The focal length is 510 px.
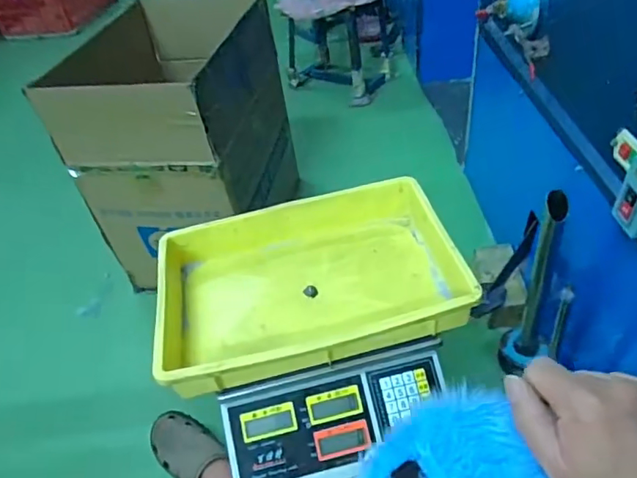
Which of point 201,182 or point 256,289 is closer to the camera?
point 256,289

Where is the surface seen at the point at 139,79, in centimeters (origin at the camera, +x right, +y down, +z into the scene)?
(-48.3, -43.2, 139.6)

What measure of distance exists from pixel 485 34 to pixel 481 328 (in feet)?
2.377

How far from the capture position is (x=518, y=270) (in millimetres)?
1199

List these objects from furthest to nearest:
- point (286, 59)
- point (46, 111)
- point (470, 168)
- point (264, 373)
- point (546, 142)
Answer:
1. point (286, 59)
2. point (470, 168)
3. point (546, 142)
4. point (46, 111)
5. point (264, 373)

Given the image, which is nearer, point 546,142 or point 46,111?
point 46,111

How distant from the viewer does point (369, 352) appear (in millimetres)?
567

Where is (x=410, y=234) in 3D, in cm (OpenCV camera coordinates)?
(13.0, -0.7, 70.5)

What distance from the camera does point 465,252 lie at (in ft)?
4.629

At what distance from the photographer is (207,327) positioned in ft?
2.111

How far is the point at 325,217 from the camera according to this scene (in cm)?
71.6

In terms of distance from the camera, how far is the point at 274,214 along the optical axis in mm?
719

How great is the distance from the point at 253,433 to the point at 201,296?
0.626ft

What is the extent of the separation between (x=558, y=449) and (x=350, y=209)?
0.455 metres

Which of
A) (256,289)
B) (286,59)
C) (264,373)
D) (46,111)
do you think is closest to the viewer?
(264,373)

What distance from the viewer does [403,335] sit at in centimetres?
56.6

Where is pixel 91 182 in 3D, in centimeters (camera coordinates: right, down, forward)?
(-50.9, -12.6, 116.5)

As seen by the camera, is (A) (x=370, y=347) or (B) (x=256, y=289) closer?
(A) (x=370, y=347)

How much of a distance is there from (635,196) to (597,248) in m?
0.413

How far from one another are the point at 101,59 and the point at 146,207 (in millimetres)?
406

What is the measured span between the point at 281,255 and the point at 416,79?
1.682 m

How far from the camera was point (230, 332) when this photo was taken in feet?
2.072

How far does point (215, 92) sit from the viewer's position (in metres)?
1.047
